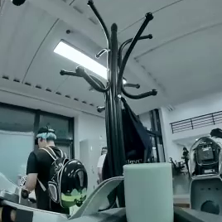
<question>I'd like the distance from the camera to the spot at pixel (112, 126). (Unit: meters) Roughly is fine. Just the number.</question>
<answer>0.35</answer>
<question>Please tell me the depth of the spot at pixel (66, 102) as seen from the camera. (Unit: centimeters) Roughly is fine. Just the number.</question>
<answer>332</answer>
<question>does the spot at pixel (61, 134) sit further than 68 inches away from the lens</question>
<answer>Yes</answer>
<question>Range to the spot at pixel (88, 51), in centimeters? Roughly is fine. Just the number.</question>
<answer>209</answer>
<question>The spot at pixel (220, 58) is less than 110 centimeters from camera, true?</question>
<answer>No</answer>
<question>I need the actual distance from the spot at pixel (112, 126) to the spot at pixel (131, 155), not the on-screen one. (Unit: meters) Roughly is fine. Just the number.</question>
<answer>0.09</answer>
